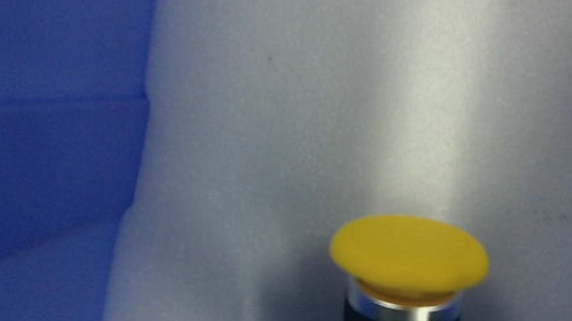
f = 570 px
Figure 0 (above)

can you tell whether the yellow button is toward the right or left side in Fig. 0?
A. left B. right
B.
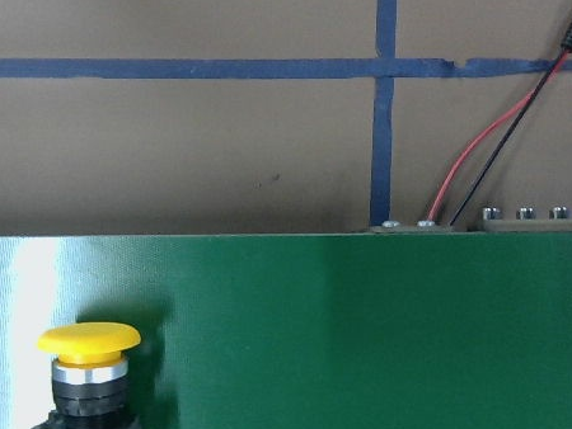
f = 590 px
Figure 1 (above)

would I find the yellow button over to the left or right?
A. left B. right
A.
